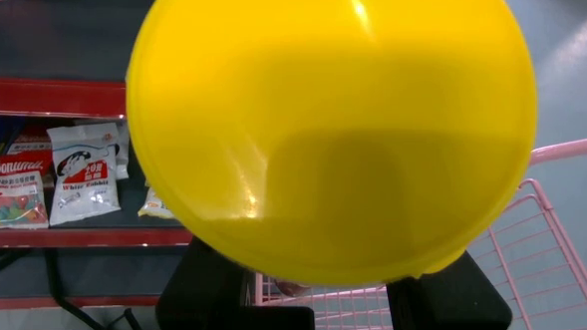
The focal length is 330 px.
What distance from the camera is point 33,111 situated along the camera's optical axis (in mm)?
335

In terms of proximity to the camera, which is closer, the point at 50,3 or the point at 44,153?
the point at 50,3

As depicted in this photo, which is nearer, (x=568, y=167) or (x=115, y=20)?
(x=115, y=20)

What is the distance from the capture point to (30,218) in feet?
2.136

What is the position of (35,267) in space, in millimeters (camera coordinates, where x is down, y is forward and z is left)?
(314, 970, 789)

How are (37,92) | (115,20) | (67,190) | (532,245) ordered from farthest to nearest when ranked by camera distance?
(532,245) > (67,190) > (115,20) > (37,92)

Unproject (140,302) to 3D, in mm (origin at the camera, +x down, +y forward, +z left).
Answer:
(419, 971, 468)

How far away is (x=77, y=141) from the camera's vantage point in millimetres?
707

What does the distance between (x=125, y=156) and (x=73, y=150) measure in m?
0.104

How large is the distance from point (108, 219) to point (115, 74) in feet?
1.471

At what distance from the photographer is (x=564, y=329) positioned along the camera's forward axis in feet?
3.841

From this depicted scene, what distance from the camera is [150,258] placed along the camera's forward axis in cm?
100.8

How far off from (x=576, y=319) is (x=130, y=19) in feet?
5.329

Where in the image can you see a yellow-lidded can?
(334, 126)

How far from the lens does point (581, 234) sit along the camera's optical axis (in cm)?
138.9

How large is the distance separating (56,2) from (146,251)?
80.1 centimetres

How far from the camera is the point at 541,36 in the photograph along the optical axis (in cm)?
219.6

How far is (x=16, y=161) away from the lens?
2.210 feet
